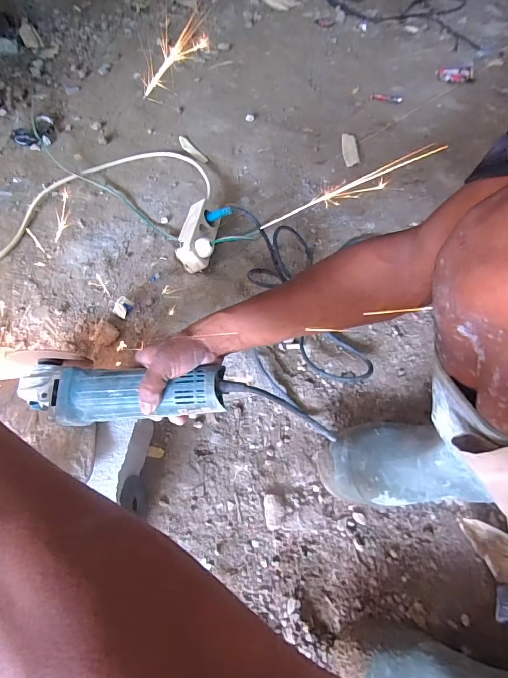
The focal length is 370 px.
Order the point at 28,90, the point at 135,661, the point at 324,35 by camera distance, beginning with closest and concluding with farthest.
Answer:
the point at 135,661, the point at 28,90, the point at 324,35

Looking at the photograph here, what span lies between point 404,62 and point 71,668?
1.464 metres

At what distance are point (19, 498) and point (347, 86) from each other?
4.095ft

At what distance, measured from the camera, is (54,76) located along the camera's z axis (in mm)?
936

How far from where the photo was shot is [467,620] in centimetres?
48.7

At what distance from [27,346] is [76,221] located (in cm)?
28.1

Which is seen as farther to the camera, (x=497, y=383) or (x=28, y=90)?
(x=28, y=90)

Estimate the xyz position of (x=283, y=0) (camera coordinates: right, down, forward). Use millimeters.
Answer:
(109, -1247, 1246)

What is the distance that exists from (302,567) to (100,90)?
45.98 inches

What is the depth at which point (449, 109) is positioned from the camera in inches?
38.67

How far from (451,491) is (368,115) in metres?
0.931

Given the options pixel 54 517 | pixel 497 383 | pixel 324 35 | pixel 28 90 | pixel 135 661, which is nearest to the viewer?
pixel 135 661

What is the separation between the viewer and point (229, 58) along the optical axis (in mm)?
1088

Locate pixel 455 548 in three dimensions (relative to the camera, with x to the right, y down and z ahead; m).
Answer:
(0.254, 0.261, 0.526)

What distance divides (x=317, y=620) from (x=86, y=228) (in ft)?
2.390

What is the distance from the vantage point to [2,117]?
82.6cm

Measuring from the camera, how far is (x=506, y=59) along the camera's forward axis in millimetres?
1109

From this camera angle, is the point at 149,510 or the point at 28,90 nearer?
the point at 149,510

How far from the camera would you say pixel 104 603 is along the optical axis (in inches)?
6.28

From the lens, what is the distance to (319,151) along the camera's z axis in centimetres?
88.1

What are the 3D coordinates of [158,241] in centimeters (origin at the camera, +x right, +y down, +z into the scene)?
(-19.4, -20.1, 72.0)

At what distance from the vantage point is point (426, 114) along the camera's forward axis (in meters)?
0.973
